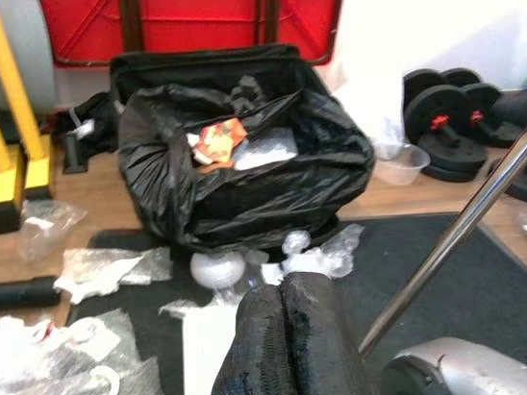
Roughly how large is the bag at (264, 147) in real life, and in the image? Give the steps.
Actual span ≈ 48.9 cm
Opposite edges: (119, 156), (366, 141)
Apparent span = sqrt((366 - 119)^2 + (156 - 141)^2) = 247 px
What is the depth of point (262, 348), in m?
0.070
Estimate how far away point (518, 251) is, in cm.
93.6
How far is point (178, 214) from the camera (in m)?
0.666
